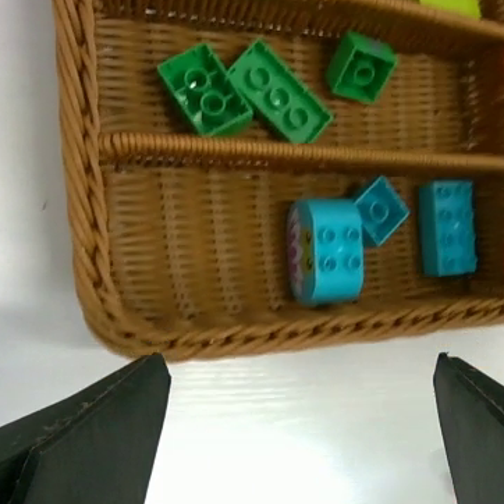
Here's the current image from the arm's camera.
Estimate the physical length of the green brick @ (261, 77) from the picture. I need it in m. That's around 0.063 meters.
Estimate the true distance between the brown woven tray @ (177, 212) and the green brick @ (261, 77). I need it in m. I get 0.094 meters.
